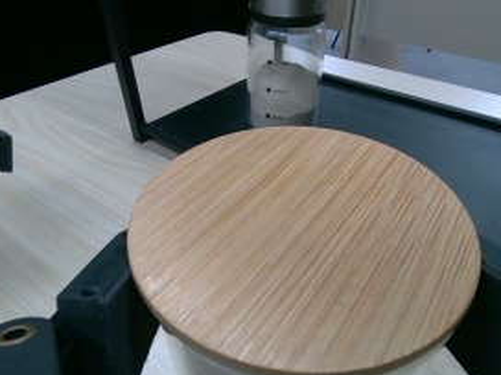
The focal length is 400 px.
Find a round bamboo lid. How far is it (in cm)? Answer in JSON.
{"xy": [304, 243], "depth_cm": 6.8}
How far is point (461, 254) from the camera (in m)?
0.067
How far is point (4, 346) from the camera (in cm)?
6.0
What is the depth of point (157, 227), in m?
0.070
